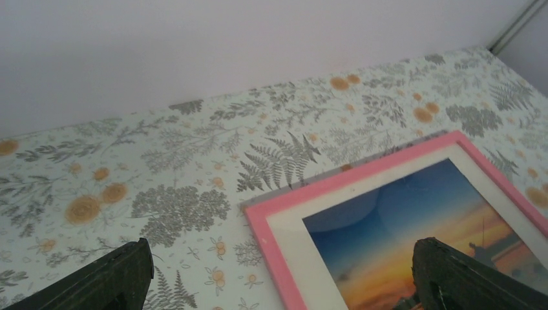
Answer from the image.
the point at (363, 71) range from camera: 62 centimeters
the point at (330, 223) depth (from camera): 40 centimeters
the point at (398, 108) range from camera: 57 centimeters
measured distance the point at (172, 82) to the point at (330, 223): 33 centimeters
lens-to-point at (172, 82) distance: 45 centimeters
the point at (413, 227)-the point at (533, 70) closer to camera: The point at (413, 227)
